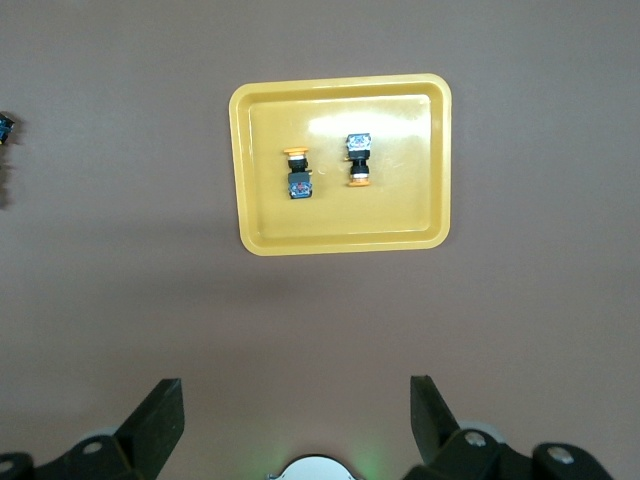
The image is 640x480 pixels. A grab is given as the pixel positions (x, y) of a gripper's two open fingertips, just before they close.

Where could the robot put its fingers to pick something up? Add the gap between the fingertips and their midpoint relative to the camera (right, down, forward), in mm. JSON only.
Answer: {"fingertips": [[283, 174], [316, 171]], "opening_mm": 52, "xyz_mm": [-35, -109, 616]}

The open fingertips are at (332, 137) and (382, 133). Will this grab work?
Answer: Yes

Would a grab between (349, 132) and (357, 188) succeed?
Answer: Yes

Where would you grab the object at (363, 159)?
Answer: [[341, 160], [375, 159]]

